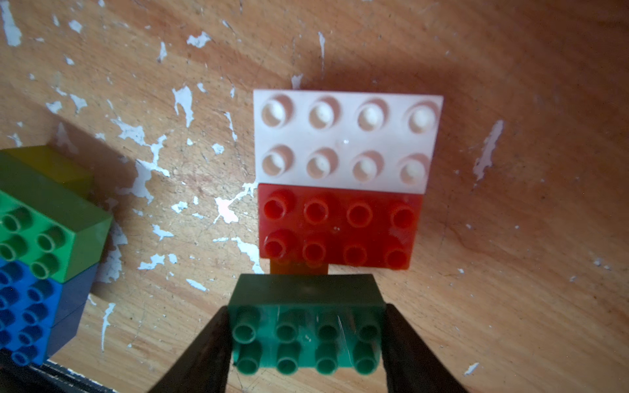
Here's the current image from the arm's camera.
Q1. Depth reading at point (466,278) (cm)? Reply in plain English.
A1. It's 13.3 cm away.

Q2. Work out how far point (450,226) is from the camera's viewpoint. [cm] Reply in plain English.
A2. 12.5 cm.

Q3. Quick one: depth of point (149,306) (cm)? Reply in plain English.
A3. I'd say 16.1 cm.

